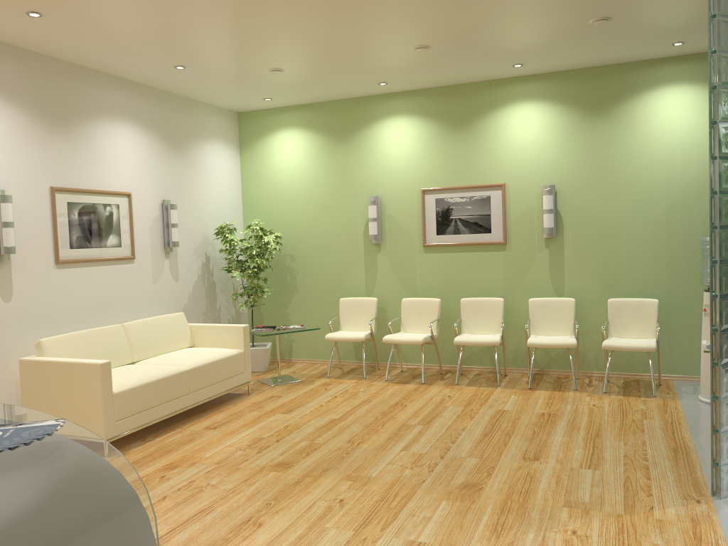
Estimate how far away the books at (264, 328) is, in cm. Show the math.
Edge pixels: (255, 328), (276, 327)
True size ≈ 23.9 cm
Apparent size = √((276 − 255)² + (328 − 327)²) = 21 px
Focal length ≈ 630 px
Depth = focal length × true size / apparent size = 630 × 23.9 / 21 = 717.0 cm
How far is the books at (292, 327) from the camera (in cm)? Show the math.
Edge pixels: (276, 328), (305, 326)
True size ≈ 33.8 cm
Apparent size = √((305 − 276)² + (328 − 326)²) = 29 px
Depth = focal length × true size / apparent size = 630 × 33.8 / 29 = 734.3 cm
